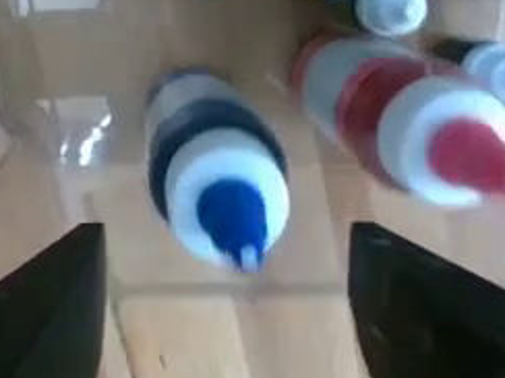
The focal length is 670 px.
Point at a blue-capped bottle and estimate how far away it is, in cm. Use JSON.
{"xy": [216, 170], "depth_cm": 14.9}
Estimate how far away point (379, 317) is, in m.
0.091
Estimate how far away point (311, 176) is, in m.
0.255
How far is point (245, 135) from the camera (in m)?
0.156
